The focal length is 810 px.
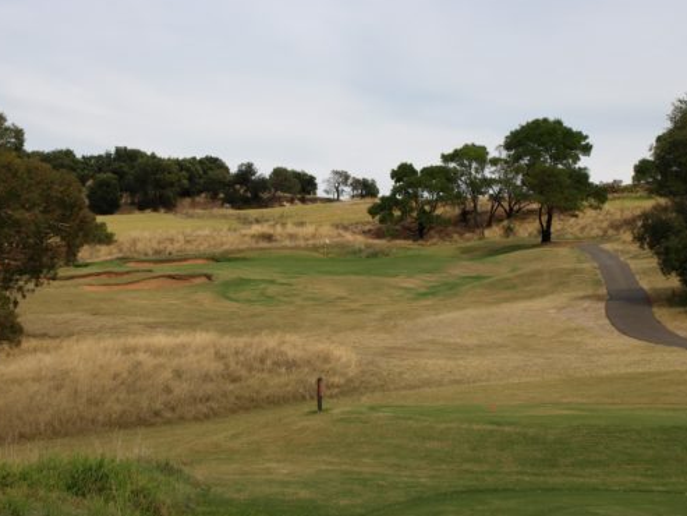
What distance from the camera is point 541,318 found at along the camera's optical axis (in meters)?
39.1

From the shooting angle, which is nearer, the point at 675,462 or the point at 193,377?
the point at 675,462

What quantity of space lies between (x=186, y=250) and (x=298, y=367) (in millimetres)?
48438

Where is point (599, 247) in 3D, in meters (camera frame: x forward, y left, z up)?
(66.72, -20.80, 0.85)

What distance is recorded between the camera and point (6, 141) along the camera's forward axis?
31821 mm

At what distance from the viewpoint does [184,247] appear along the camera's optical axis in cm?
7263

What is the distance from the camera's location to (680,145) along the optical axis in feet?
125

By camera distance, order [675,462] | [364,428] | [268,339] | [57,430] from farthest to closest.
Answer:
[268,339], [57,430], [364,428], [675,462]

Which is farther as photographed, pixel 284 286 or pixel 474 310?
pixel 284 286

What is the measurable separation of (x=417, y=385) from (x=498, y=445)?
10.8 meters

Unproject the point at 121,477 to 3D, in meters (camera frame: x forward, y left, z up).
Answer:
(9.57, 2.61, -2.58)

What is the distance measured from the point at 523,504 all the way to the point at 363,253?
62.5 metres

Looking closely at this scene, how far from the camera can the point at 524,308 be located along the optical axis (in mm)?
42197

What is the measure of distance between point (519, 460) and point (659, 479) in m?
2.12

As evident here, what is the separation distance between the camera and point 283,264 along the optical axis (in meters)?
62.3

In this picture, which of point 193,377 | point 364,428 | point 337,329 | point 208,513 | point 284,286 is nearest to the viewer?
point 208,513

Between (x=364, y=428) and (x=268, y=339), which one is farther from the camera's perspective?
(x=268, y=339)

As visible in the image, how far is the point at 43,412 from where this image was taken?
19267 mm

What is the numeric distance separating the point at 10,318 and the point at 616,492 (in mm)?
24467

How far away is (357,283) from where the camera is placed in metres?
53.2

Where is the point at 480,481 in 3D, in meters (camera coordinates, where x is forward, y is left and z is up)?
(11.46, -1.90, -3.11)

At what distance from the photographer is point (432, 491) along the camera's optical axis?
1056cm

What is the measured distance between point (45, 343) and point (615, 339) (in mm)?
22426
